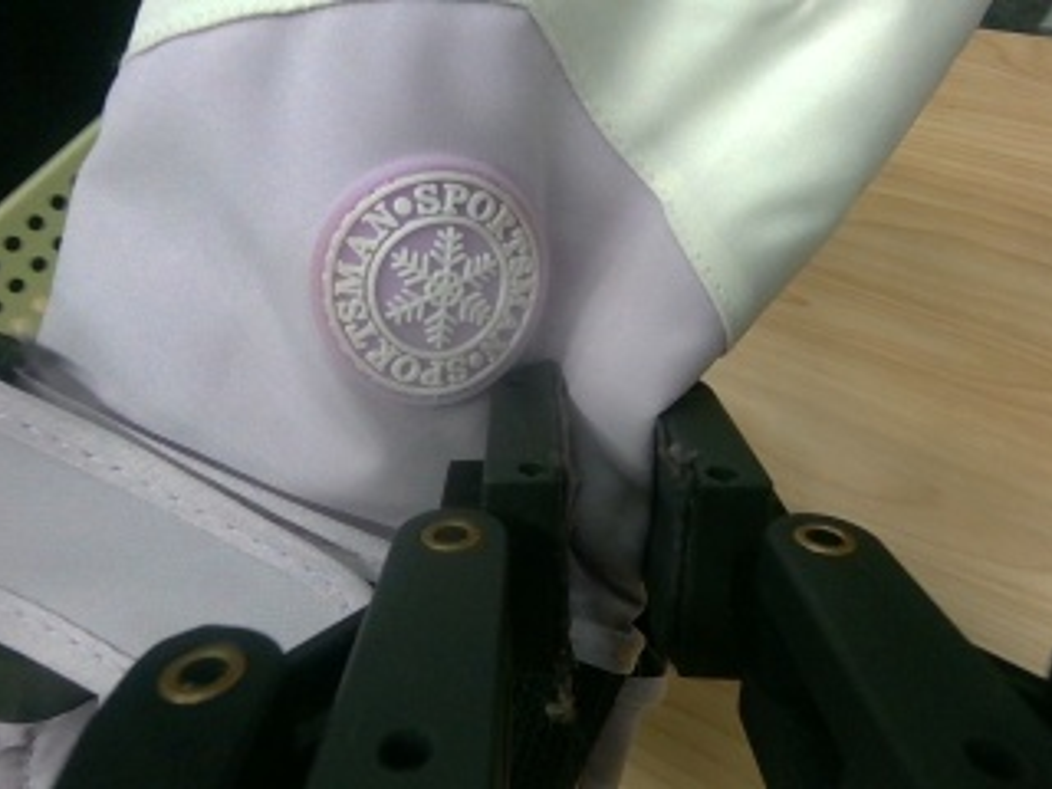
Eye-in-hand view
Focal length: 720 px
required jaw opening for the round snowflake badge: 27 millimeters
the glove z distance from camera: 90 millimeters
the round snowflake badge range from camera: 89 millimeters
